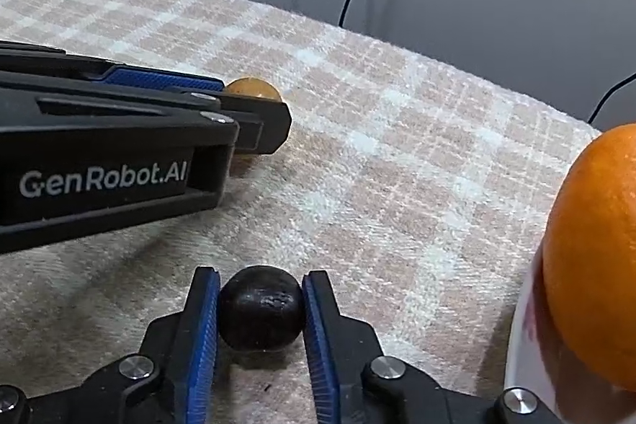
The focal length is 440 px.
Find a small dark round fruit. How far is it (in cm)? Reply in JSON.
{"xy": [261, 302], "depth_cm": 11.3}
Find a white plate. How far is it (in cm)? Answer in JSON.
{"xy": [594, 400], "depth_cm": 9.9}
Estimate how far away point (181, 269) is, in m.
0.150
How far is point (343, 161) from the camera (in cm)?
18.0
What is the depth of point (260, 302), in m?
0.113
